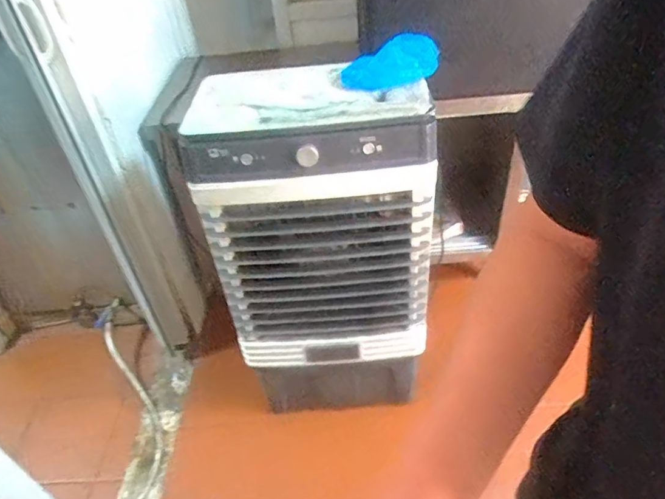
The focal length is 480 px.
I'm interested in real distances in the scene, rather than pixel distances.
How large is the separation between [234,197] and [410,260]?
0.44 m

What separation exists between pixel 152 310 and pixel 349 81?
4.123 ft

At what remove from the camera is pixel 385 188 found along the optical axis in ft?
3.40

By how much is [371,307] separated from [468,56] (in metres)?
0.69

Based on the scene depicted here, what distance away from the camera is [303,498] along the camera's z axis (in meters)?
1.43

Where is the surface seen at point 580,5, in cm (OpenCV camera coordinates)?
(64.0, -62.9, 126.7)

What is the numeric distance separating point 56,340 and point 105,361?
23.1 centimetres

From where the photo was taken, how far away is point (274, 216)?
41.20 inches

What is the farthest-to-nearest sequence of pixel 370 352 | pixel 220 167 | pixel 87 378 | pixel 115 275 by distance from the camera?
pixel 115 275 → pixel 87 378 → pixel 370 352 → pixel 220 167

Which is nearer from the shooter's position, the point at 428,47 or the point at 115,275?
the point at 428,47

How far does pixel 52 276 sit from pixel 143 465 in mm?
755

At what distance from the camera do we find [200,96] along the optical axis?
3.576ft

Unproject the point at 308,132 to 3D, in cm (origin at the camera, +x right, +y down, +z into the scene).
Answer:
(-4.7, -22.6, 93.9)

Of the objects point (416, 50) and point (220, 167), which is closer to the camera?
point (220, 167)

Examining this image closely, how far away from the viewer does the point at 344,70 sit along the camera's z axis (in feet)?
3.52

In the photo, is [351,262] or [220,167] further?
[351,262]

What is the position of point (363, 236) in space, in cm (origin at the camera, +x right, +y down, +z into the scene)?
(7.1, -3.0, 110.8)

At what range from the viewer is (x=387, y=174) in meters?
1.01

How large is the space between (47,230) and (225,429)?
871mm

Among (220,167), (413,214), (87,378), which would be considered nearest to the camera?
(220,167)

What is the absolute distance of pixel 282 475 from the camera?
146.5 centimetres

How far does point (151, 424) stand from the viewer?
1.54m

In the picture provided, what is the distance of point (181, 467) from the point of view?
56.39 inches
